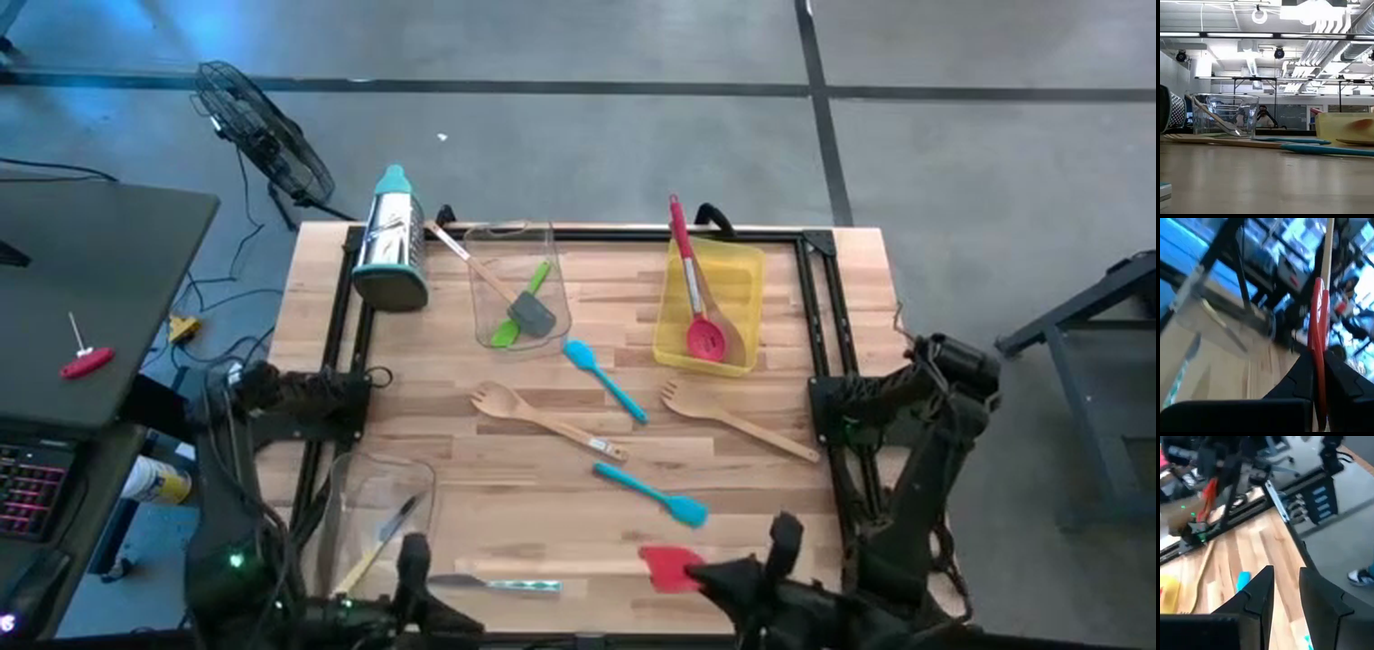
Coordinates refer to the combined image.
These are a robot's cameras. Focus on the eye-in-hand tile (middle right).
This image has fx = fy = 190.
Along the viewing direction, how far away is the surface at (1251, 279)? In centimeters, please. 100.0 cm
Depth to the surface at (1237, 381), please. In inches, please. 20.3 in
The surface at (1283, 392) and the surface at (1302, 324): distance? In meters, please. 0.666 m
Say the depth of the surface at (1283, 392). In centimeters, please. 6.2 cm
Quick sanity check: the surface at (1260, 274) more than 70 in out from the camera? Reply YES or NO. NO
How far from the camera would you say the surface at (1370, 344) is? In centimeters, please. 311.3 cm
